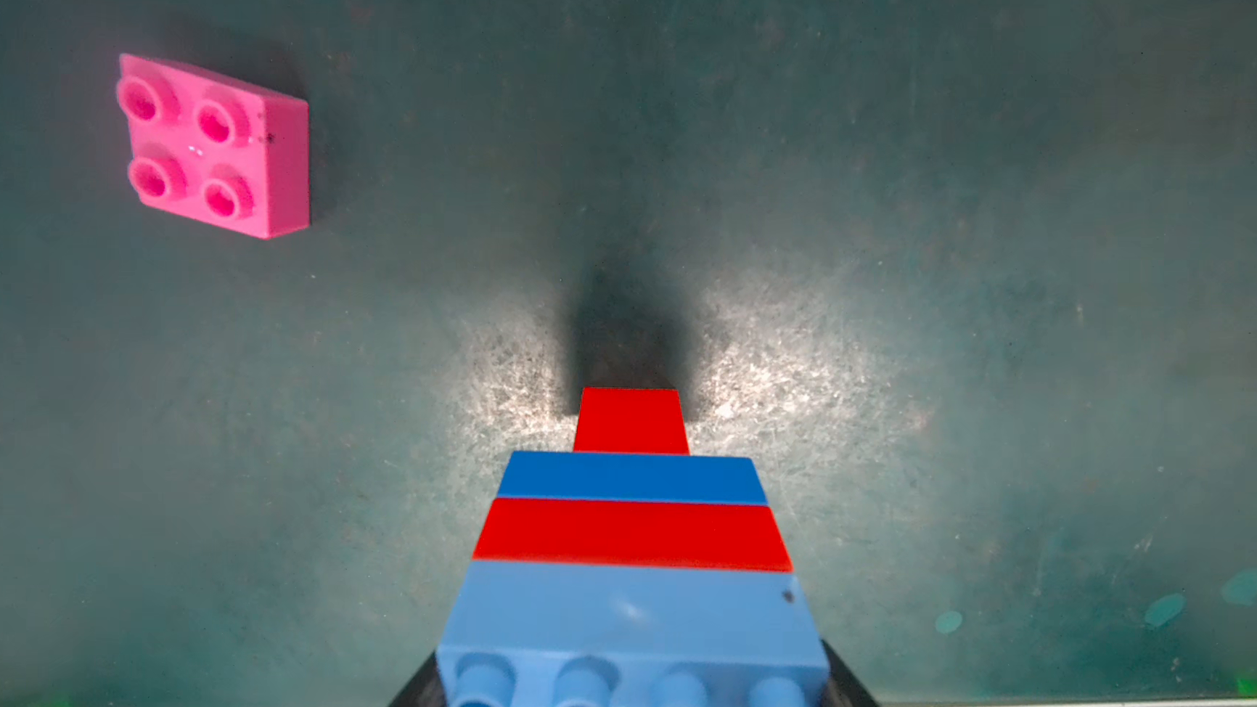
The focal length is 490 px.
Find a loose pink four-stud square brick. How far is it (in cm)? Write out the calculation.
Location: (217, 146)
Edges: (192, 218), (232, 79)
Size in the image = √((232 − 192)² + (218 − 79)²) = 145 px
Real size ≈ 3.5 cm
Distance from the camera = focal length × real size ÷ size in the image = 490 × 3.5 ÷ 145 = 11.8 cm
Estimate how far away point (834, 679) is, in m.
0.07
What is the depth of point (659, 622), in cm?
7.5
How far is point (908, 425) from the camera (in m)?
0.16
